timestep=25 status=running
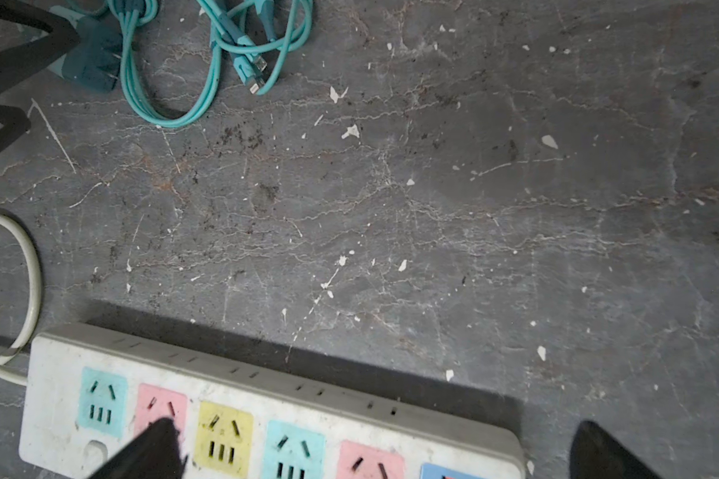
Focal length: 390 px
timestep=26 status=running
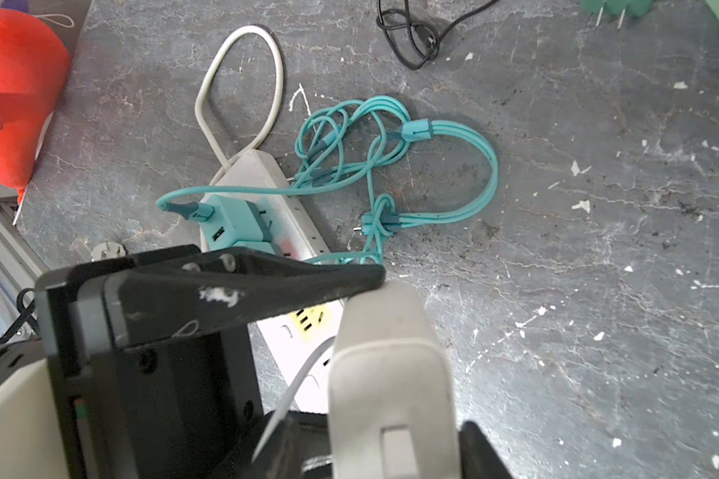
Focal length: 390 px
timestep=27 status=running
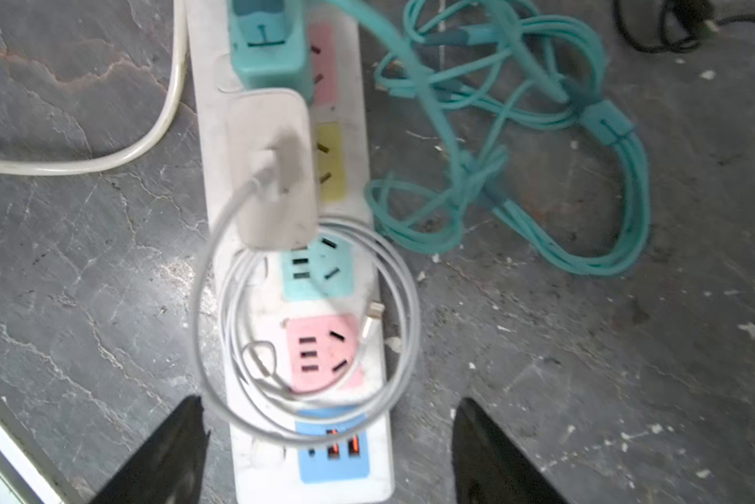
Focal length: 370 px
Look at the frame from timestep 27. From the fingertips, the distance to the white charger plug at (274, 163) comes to 2.5 inches.
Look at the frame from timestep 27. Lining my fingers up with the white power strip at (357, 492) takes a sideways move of 0.5 inches to the right.
